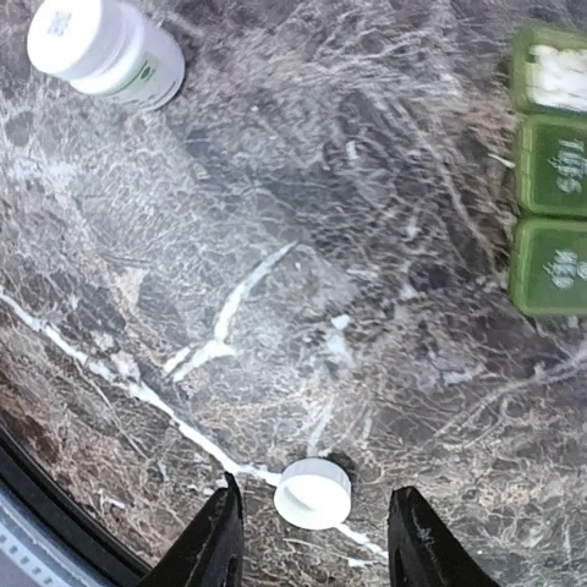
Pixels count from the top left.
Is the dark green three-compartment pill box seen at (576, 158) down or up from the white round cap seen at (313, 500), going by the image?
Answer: up
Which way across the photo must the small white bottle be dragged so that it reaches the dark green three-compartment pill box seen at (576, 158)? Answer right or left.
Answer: right
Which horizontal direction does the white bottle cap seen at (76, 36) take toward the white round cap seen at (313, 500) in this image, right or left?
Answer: right
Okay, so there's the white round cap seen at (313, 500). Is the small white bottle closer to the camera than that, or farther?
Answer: closer
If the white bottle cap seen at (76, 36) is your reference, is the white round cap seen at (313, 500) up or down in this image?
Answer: down
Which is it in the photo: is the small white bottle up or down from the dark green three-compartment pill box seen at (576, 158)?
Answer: up
